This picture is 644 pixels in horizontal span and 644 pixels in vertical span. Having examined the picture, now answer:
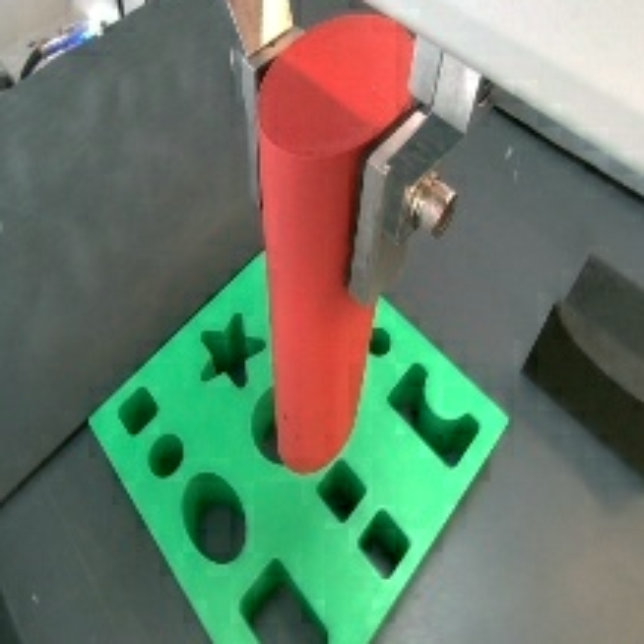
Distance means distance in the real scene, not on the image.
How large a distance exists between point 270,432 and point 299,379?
22.3 cm

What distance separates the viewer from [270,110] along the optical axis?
0.119 metres

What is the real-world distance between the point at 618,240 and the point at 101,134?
52.2cm

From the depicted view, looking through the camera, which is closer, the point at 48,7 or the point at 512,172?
the point at 512,172

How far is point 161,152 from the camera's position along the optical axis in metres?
0.431

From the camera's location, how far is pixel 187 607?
34.2 centimetres

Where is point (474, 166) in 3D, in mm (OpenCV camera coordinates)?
(179, -138, 557)

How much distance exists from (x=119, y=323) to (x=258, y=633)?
9.28 inches

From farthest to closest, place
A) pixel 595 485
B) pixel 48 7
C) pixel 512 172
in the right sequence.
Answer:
1. pixel 48 7
2. pixel 512 172
3. pixel 595 485

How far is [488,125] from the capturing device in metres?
0.593

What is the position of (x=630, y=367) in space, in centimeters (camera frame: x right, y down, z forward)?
(27.2, 3.0, 42.3)

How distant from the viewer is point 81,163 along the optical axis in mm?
394

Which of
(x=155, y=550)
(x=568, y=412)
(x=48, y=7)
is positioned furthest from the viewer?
(x=48, y=7)

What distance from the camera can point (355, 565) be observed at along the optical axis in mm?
308

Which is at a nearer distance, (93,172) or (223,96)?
(93,172)

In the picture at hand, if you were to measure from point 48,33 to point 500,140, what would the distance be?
2.424 feet

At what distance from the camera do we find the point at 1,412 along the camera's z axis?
0.368 m

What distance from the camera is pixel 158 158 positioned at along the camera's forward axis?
1.411 ft

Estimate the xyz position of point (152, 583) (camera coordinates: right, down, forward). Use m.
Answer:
(-0.131, 0.152, 0.349)

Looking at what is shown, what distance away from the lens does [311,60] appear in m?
0.130

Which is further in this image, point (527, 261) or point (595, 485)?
point (527, 261)

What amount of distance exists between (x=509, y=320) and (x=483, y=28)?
41.3 cm

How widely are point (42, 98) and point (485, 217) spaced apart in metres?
0.445
